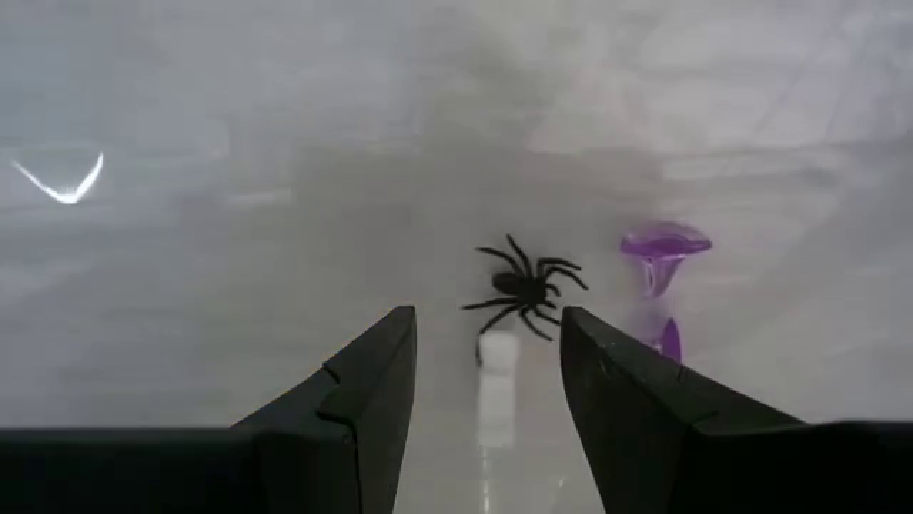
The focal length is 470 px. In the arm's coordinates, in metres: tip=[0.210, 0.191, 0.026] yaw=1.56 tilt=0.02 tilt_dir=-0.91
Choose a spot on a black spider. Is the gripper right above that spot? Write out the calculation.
Black spider: at (524, 287)
Going straight down, the gripper lands at: (490, 280)
Error right in the picture ≈ 0.010 m
Error up in the picture ≈ -0.002 m
Picture right, in the arm's axes = (cos(yaw), sin(yaw)) = (cos(1.56), sin(1.56)) = (0.011, 1.000)
Picture up, in the arm's axes = (-sin(yaw), cos(yaw)) = (-1.000, 0.011)
Move = error right · picture right + error up · picture up = 0.010 · (0.011, 1.000) + (-0.002) · (-1.000, 0.011) = (0.002, 0.010) m
New position = tip + move = (0.210, 0.191) + (0.002, 0.010) = (0.212, 0.201) m
Distance to move = √(0.002² + 0.010²) = 0.010 m
Lined up (within 0.02 m)? 0.010 < 0.02, so yes
